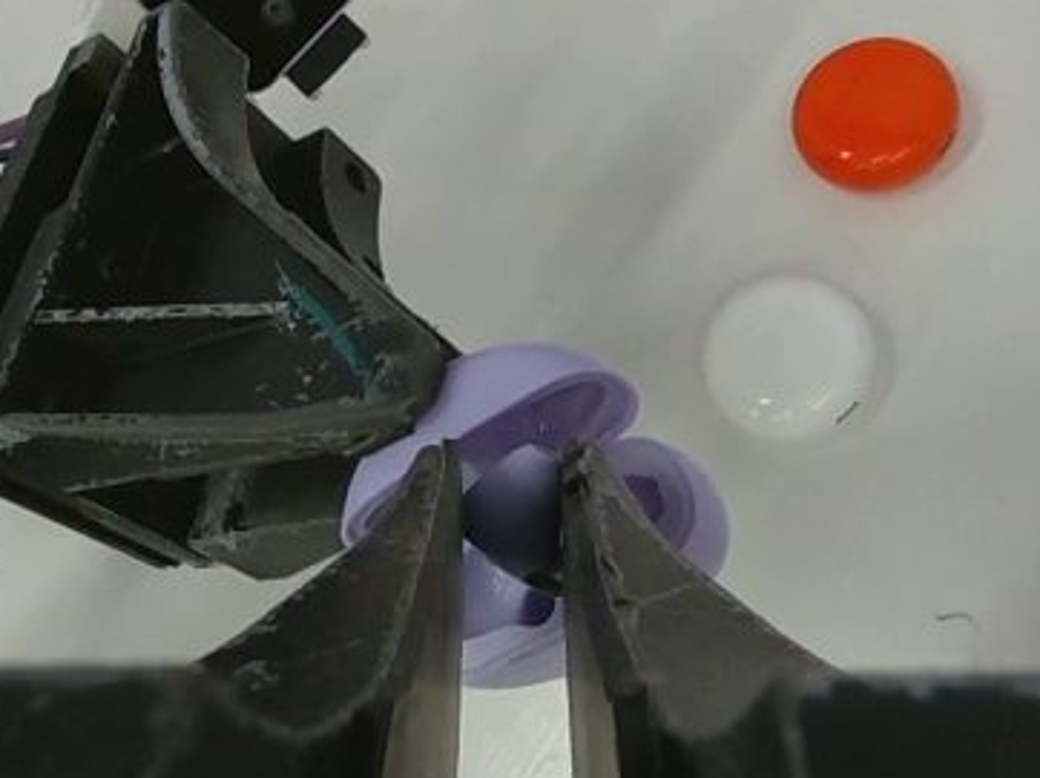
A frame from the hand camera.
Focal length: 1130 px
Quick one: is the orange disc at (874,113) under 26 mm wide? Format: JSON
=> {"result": false}
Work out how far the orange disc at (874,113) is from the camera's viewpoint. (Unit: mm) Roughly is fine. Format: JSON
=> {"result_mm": 333}
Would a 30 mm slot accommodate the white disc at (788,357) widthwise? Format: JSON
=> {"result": false}
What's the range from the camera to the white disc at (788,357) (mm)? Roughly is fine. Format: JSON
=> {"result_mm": 326}
